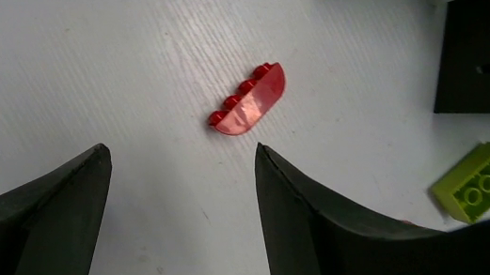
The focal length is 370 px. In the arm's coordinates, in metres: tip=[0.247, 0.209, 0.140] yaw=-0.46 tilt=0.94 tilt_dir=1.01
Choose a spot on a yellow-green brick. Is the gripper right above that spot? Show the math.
Yellow-green brick: pixel (466, 191)
Going straight down, the gripper lands at: (167, 142)
Gap right in the image: about 0.229 m
Gap up in the image: about -0.038 m
Image right, in the arm's axes = (cos(yaw), sin(yaw)) = (cos(-0.46), sin(-0.46)) = (0.896, -0.444)
Image up, in the arm's axes = (-sin(yaw), cos(yaw)) = (0.444, 0.896)
Move = gap right * image right + gap up * image up = 0.229 * (0.896, -0.444) + (-0.038) * (0.444, 0.896) = (0.188, -0.136) m
Target = tip + move = (0.247, 0.209) + (0.188, -0.136) = (0.435, 0.073) m
Length of the move = sqrt(0.188^2 + (-0.136)^2) = 0.232 m
Lined up (within 0.02 m)? 0.232 >= 0.02, so no
